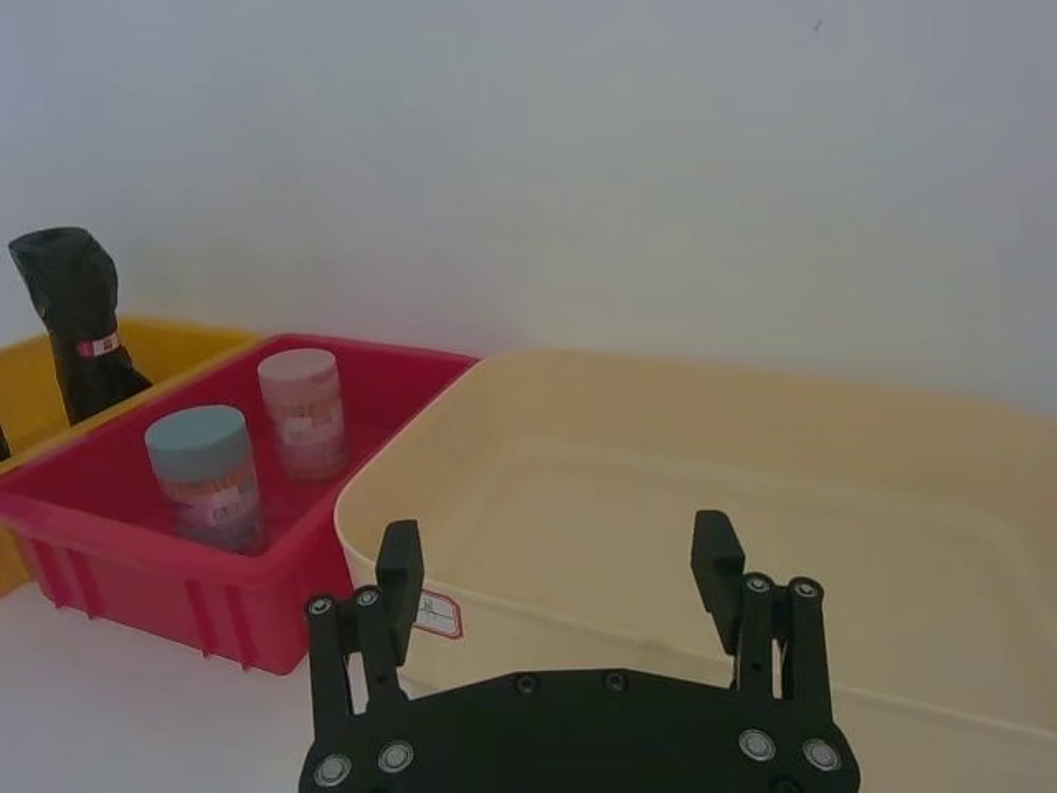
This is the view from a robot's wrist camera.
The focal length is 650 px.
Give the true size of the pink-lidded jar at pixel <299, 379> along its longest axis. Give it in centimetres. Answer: The span of the pink-lidded jar at pixel <299, 379> along its longest direction is 8.7 cm.
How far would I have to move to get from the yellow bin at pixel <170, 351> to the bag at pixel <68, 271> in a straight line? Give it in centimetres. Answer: The Euclidean distance from the yellow bin at pixel <170, 351> to the bag at pixel <68, 271> measures 13.2 cm.
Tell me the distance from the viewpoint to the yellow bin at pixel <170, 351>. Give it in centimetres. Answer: The yellow bin at pixel <170, 351> is at a depth of 52.9 cm.
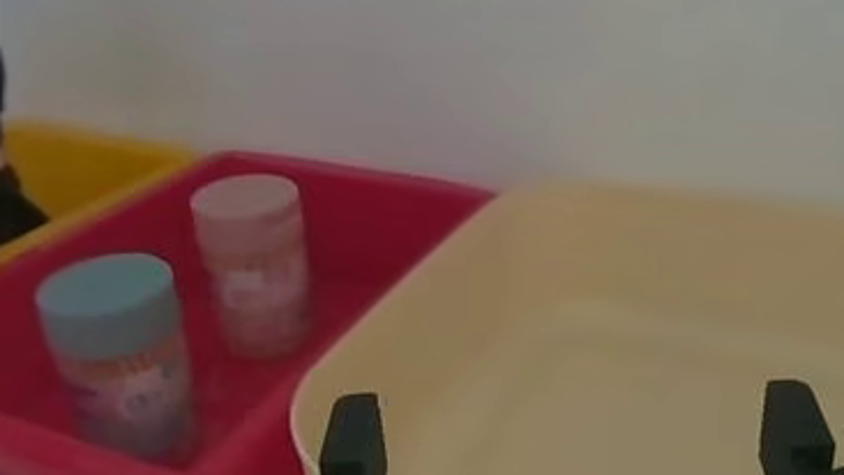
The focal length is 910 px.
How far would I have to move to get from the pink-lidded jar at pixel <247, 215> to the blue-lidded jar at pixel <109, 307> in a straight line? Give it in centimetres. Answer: The Euclidean distance from the pink-lidded jar at pixel <247, 215> to the blue-lidded jar at pixel <109, 307> measures 8.9 cm.
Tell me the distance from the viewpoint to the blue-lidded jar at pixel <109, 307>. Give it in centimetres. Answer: The blue-lidded jar at pixel <109, 307> is at a depth of 33.6 cm.
